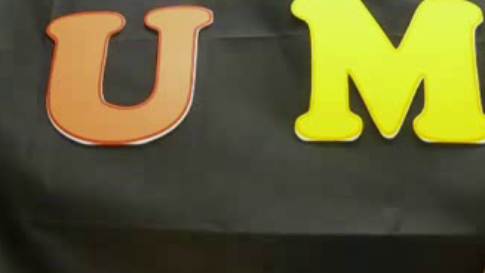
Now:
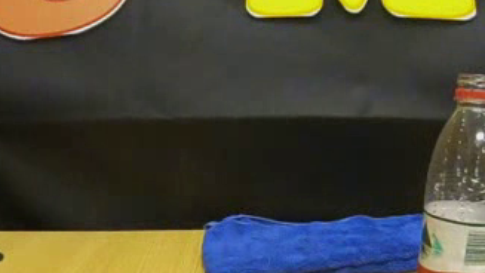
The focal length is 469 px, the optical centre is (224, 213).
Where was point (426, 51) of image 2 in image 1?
[449, 171]
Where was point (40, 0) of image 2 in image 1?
[103, 106]
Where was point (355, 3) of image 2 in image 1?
[390, 129]
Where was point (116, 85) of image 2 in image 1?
[176, 195]
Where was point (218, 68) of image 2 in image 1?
[270, 186]
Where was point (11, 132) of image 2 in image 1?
[71, 230]
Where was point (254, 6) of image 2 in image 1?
[302, 130]
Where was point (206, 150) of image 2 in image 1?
[256, 259]
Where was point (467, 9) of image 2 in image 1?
out of view
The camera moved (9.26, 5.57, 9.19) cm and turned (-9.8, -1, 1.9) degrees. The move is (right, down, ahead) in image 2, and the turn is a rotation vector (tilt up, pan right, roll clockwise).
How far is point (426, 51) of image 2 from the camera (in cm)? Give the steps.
In image 1: (449, 171)
Lens distortion: too large to triangulate
Depth by eye ≈ 60.2 cm
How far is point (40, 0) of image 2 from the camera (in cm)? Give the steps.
In image 1: (103, 106)
Lens distortion: too large to triangulate
Depth by eye ≈ 66.3 cm
